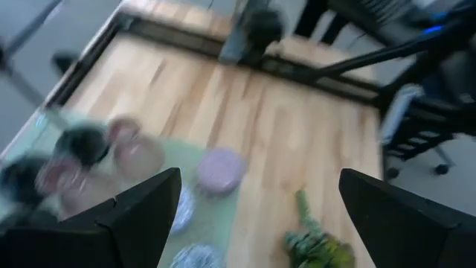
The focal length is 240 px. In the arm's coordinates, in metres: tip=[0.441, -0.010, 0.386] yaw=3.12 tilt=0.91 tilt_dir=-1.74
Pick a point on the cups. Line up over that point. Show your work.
Cups: at (220, 170)
Going straight down, the gripper lands at: (214, 246)
Offset right in the image ≈ -0.002 m
Offset up in the image ≈ 0.085 m
Image right, in the arm's axes = (cos(yaw), sin(yaw)) = (cos(3.12), sin(3.12)) = (-1.000, 0.022)
Image up, in the arm's axes = (-sin(yaw), cos(yaw)) = (-0.022, -1.000)
Move = offset right × image right + offset up × image up = -0.002 × (-1.000, 0.022) + 0.085 × (-0.022, -1.000) = (0.000, -0.085) m
Goal = tip + move = (0.441, -0.010) + (0.000, -0.085) = (0.441, -0.095) m
Length of the move = √(0.000² + (-0.085)²) = 0.085 m
Lined up before moving (within 0.02 m)? 0.085 ≥ 0.02, so no
